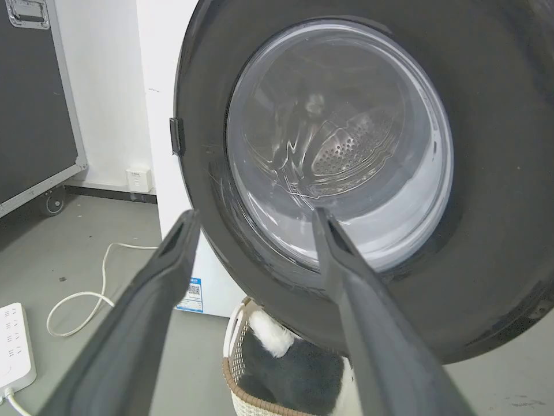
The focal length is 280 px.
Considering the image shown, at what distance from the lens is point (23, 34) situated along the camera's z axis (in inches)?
30.88

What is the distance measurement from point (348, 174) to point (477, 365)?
552 millimetres

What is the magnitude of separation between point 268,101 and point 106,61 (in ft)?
2.817

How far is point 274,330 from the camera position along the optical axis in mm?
531

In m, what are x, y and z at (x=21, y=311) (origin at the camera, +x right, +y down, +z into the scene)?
(-0.632, 0.256, 0.653)

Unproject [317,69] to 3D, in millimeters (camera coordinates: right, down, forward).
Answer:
(62, -215, 435)

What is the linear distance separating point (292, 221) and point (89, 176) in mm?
1099

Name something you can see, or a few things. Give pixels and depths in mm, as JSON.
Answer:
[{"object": "door", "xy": [257, 212], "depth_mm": 534}]

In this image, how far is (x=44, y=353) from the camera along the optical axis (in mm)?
592

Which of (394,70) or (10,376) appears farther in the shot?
(10,376)

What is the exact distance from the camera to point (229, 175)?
494mm

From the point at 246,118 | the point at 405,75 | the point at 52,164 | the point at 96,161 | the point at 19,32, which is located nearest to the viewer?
the point at 405,75

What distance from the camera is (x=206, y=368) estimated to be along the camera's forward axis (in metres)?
0.596

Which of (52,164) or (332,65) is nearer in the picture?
(332,65)

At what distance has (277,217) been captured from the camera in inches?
21.42

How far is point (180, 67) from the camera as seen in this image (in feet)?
1.326

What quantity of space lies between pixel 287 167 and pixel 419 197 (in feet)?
0.761

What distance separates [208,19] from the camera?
382 millimetres
